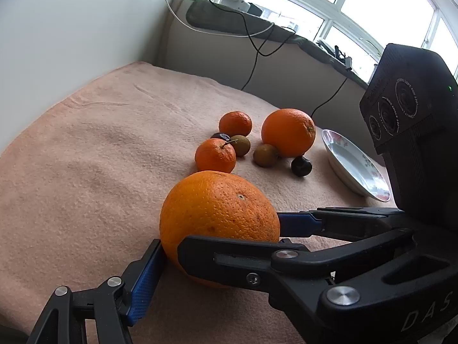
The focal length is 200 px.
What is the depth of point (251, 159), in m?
0.23
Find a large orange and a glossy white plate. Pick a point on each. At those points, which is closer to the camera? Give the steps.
Large orange: pixel (210, 203), depth ≈ 9.3 cm
Glossy white plate: pixel (354, 168), depth ≈ 32.9 cm
Depths: 9.3 < 32.9
Closer: large orange
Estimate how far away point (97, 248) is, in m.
0.10
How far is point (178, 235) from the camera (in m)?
0.09
